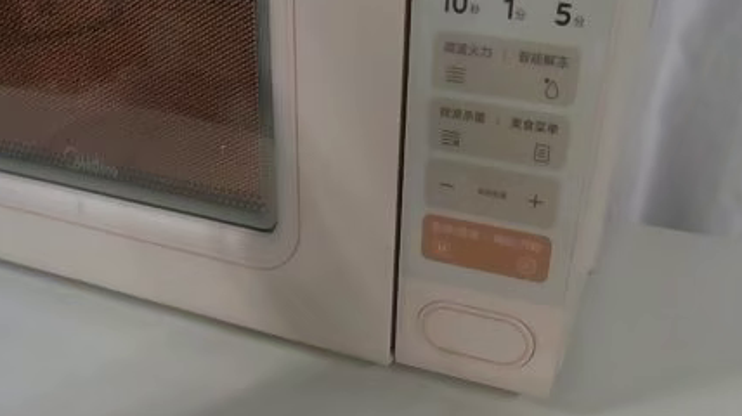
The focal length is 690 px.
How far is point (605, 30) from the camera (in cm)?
24.9
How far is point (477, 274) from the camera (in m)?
0.308
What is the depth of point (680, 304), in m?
0.441
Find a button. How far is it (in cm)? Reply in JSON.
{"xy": [463, 331], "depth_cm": 32.4}
